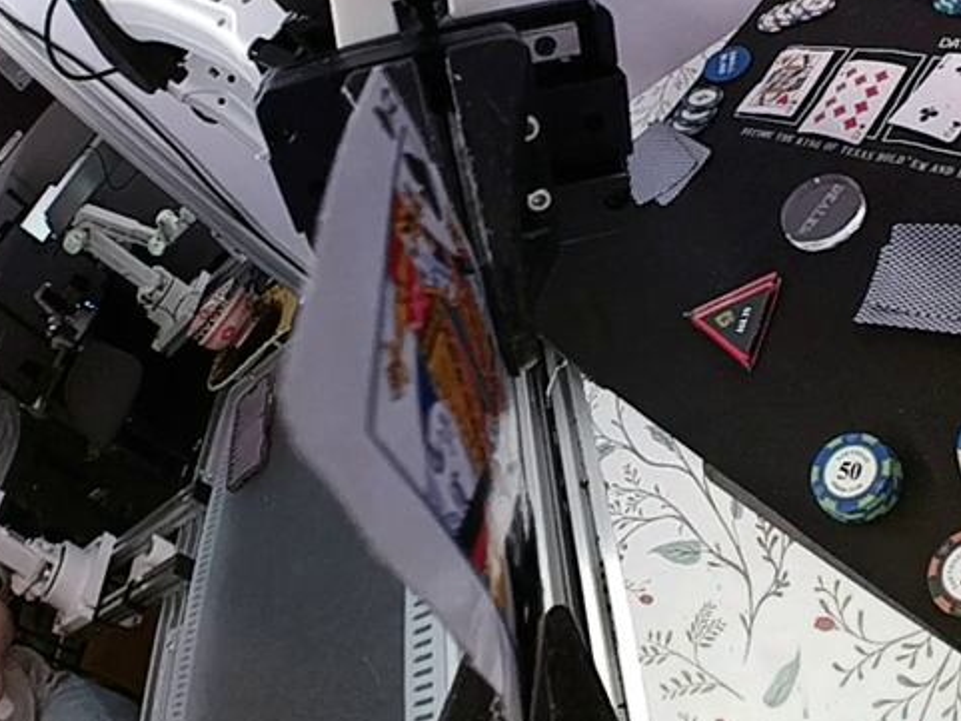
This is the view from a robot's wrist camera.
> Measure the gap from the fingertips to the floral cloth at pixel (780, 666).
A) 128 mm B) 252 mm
B
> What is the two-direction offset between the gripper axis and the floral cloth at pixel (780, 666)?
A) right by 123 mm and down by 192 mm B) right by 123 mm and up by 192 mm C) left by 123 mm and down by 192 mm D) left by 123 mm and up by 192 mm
A
